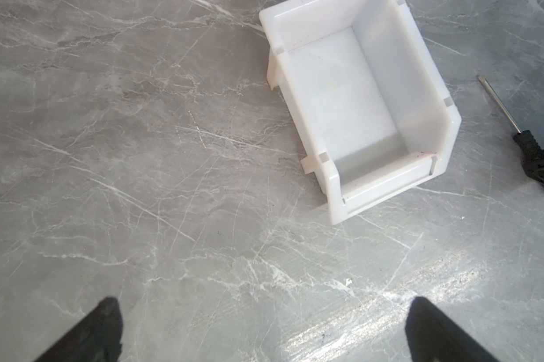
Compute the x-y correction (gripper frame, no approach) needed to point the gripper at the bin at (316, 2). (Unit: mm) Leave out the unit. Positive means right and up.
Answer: [+40, +77]
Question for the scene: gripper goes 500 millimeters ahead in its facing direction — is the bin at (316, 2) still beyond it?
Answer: Nope.
